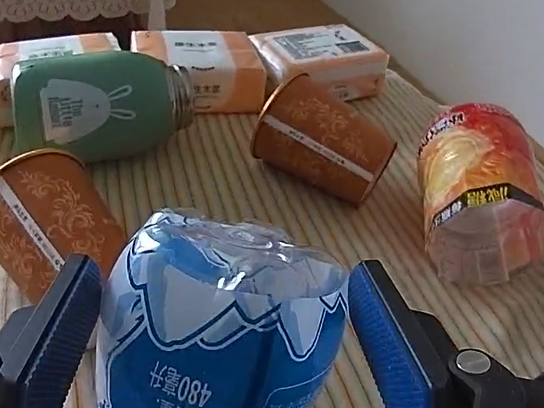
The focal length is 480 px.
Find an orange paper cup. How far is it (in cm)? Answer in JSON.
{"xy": [311, 133], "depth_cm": 31.2}
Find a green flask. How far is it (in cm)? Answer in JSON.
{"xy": [103, 105], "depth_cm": 29.8}
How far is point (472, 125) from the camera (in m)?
0.277
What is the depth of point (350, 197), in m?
0.315
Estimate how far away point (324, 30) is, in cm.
46.3
